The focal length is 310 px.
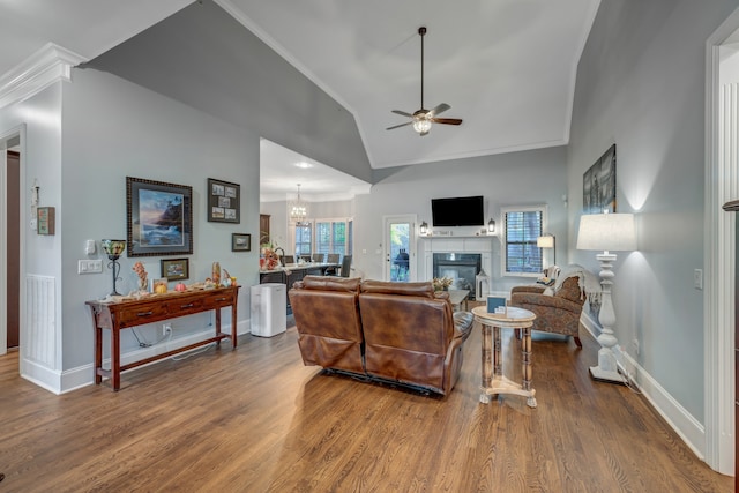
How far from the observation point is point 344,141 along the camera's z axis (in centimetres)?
693

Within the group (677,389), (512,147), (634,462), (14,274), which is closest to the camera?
(634,462)

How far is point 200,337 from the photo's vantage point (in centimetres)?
400

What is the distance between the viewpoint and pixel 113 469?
1.83m

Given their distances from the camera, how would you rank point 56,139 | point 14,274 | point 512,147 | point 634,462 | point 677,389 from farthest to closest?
point 512,147 → point 14,274 → point 56,139 → point 677,389 → point 634,462

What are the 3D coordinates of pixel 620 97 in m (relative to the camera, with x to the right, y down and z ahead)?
(2.72, -1.62, 3.40)

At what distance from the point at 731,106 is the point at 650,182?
100 centimetres

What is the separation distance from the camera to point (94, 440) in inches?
82.7

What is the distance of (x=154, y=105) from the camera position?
347 centimetres

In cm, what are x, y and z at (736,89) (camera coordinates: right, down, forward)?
(208, -89, 178)

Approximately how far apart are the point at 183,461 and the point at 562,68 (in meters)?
7.01

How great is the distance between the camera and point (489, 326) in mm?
2592

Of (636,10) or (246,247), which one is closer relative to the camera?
(636,10)

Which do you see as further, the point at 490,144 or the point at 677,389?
the point at 490,144

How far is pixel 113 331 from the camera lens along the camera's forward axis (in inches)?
109

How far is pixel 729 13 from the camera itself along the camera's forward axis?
1702 mm

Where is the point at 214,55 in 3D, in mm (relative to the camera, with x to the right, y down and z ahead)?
(-1955, -2398, 3949)

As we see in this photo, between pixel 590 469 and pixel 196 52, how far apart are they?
5314 millimetres

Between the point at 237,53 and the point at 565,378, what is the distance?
546cm

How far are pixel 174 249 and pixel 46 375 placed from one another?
155cm

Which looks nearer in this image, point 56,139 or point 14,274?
point 56,139

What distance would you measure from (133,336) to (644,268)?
16.5ft

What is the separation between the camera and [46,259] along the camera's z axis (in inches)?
115
